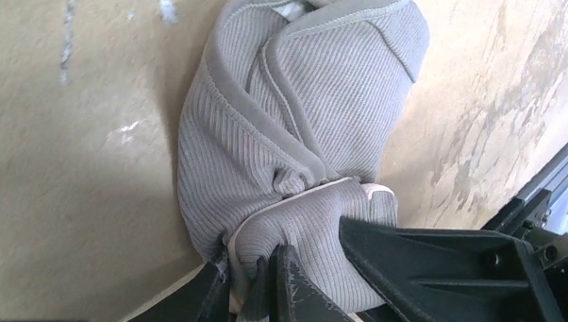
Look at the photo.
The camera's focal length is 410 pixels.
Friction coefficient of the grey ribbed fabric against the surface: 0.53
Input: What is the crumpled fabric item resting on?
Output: The fabric item is resting on a beige, mottled surface.
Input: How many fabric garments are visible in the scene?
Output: One garment.
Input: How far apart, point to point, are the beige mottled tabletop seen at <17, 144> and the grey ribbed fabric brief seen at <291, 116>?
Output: Roughly 85 mm.
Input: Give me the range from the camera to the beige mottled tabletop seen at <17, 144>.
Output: Roughly 97 mm.
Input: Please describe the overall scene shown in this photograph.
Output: A crumpled grey ribbed garment with stitched seams lies on a worn beige surface marked with scuffs and patches. Black gripper parts reach in from the lower edge and the right side, close to the fabric.
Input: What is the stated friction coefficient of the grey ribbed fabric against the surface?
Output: 0.53
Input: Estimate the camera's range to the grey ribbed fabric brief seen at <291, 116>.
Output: Roughly 147 mm.
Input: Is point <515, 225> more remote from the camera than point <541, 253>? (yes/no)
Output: Yes.
